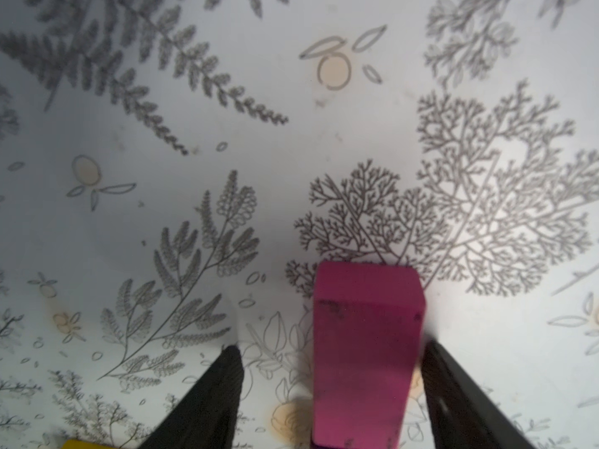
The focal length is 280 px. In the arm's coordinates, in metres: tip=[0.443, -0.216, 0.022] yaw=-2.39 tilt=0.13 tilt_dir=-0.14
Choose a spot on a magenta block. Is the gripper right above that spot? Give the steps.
Magenta block: at (368, 298)
Spot straight below the gripper: (329, 357)
Gap right in the image ~ 0.011 m
Gap up in the image ~ 0.032 m
Image right, in the arm's axes = (cos(yaw), sin(yaw)) = (cos(-2.39), sin(-2.39)) = (-0.731, -0.683)
Image up, in the arm's axes = (-sin(yaw), cos(yaw)) = (0.683, -0.731)
Move = gap right * image right + gap up * image up = 0.011 * (-0.731, -0.683) + 0.032 * (0.683, -0.731) = (0.014, -0.031) m
New position = tip + move = (0.443, -0.216) + (0.014, -0.031) = (0.457, -0.247) m
Length of the move = sqrt(0.014**2 + (-0.031)**2) = 0.034 m
Lined up (within 0.02 m)? 0.034 >= 0.02, so no
